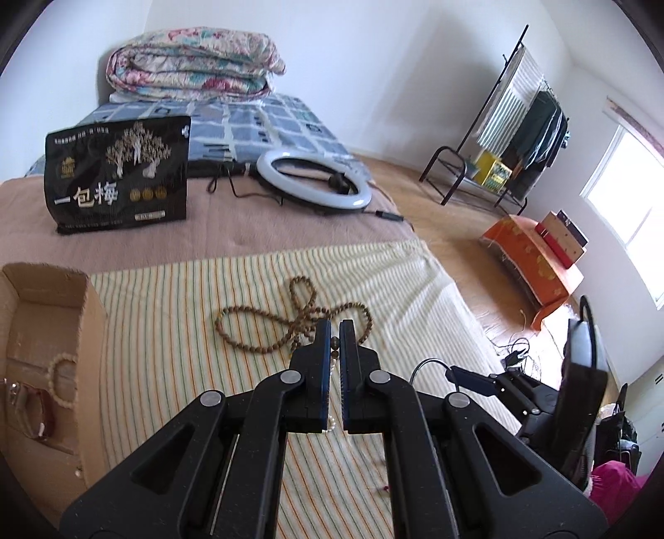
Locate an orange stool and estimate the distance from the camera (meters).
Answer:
(535, 261), 1.174 meters

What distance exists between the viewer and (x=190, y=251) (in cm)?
29.7

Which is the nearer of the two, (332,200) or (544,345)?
(332,200)

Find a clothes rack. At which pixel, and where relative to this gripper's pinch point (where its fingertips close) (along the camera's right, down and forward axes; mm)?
[519,125], offset (1535, -1162, 1333)

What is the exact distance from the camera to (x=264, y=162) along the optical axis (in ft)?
1.51

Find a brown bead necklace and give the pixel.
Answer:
[266, 319]

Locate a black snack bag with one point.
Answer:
[120, 170]

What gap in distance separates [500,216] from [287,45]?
8.467ft

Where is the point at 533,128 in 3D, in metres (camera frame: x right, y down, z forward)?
(1.634, -1.086, 1.382)

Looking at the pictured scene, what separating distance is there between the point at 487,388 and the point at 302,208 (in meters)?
0.40

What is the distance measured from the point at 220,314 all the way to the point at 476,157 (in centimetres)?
218.8

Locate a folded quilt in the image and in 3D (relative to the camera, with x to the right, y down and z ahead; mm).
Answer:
[195,62], at (-517, -748, 635)

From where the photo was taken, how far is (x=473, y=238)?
156.2cm

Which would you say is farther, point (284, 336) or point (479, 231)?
point (479, 231)

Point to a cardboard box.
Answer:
[50,353]

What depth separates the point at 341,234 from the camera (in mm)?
438

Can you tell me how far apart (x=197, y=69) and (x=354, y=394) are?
43.44 inches

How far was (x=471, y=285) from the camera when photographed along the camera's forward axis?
1.14 m

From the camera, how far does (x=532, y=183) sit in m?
1.77

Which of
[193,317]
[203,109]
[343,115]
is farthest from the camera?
[343,115]

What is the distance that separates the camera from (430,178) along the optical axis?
80.17 inches

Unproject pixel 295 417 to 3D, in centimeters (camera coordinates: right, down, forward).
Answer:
(-1.1, 4.6, 6.5)

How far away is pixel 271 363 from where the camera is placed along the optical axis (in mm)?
238
